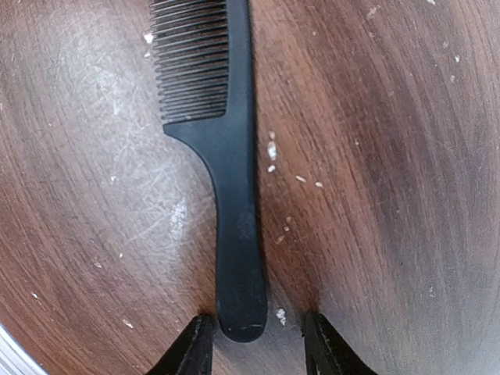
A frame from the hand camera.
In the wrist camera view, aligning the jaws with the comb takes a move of 1.6 centimetres to the left and 9.5 centimetres up.
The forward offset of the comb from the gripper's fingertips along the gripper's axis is 1.3 centimetres.
